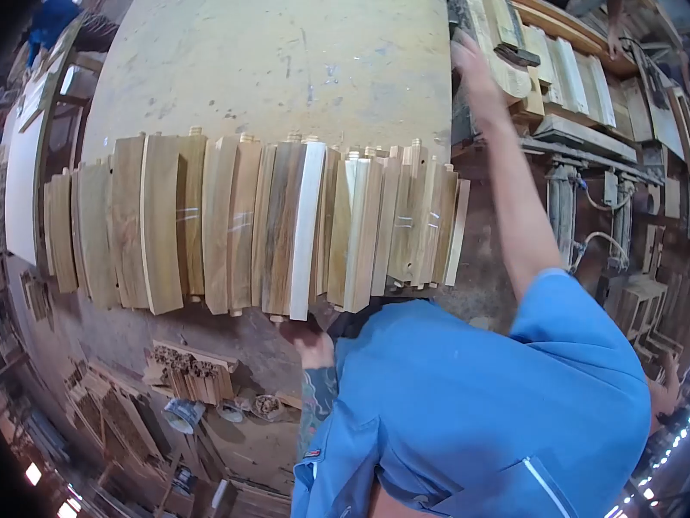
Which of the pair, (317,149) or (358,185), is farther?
(358,185)

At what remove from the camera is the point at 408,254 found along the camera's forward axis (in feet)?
1.336

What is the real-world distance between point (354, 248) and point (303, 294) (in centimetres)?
9.6

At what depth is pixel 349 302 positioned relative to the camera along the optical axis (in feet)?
1.241

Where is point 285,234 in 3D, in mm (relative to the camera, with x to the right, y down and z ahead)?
(-72, -30, 315)

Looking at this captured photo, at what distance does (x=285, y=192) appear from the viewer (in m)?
0.308

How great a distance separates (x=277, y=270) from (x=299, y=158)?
0.139 m

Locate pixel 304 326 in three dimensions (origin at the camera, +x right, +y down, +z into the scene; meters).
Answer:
(-0.073, 0.119, 0.455)

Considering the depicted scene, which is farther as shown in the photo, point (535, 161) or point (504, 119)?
point (535, 161)

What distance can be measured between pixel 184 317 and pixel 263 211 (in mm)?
1668

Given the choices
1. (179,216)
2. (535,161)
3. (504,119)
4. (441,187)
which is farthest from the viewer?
(535,161)

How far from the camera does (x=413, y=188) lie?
1.263 ft

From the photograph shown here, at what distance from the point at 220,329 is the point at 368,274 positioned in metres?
1.520

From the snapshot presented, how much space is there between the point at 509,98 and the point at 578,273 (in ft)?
5.383

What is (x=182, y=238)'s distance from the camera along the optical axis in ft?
1.014

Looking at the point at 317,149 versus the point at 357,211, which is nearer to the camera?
the point at 317,149

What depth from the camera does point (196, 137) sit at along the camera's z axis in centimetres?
28.3

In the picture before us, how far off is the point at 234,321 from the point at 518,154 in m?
1.666

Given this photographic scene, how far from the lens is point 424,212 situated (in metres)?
0.413

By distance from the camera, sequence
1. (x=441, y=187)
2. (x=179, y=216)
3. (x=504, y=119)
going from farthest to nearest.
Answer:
(x=441, y=187)
(x=179, y=216)
(x=504, y=119)

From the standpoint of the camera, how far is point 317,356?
1.341 feet

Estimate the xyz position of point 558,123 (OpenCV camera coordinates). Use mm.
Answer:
(545, -346, 446)

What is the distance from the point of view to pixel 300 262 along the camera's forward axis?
31.0cm
